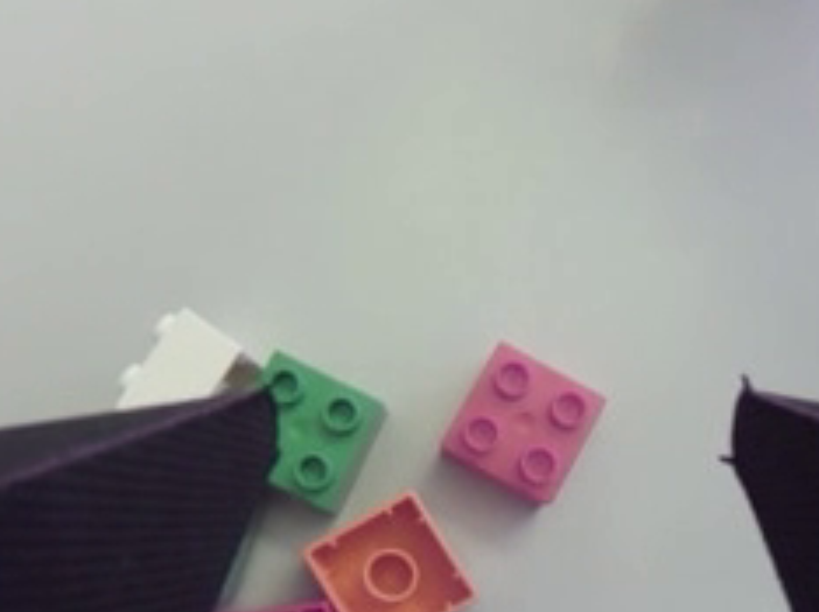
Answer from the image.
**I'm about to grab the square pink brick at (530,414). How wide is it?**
30mm

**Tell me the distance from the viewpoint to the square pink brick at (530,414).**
193mm

